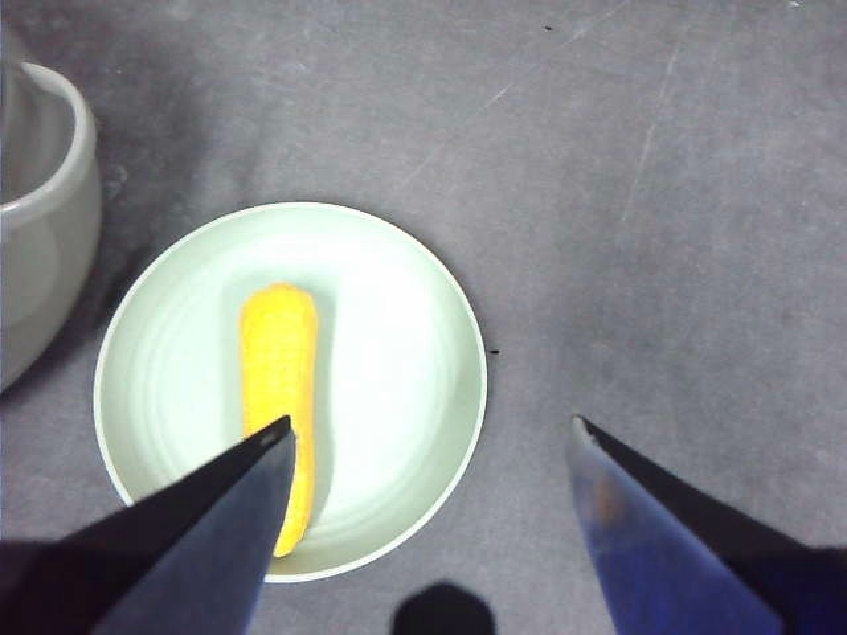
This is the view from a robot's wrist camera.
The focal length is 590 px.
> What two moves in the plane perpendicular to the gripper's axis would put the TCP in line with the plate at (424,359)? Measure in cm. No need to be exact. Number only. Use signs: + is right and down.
(-1, 8)
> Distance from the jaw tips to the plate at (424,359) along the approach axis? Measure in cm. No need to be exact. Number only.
20
